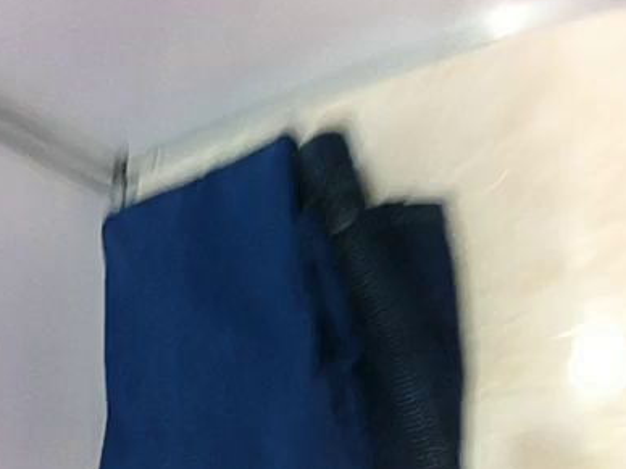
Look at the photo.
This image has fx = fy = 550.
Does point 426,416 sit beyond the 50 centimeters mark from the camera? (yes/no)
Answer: no
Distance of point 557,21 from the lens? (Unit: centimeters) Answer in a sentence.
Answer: In camera coordinates, point 557,21 has a depth of 35.3 centimeters.
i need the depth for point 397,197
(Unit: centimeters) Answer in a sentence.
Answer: The distance between the lens and point 397,197 is 36.7 centimeters.
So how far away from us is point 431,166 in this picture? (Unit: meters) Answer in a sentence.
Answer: Relative to the camera, point 431,166 sits at a depth of 0.364 meters.
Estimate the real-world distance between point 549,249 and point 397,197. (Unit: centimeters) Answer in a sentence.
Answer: The vector from point 549,249 to point 397,197 has a length of 10.7 centimeters.
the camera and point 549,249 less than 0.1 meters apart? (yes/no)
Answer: no
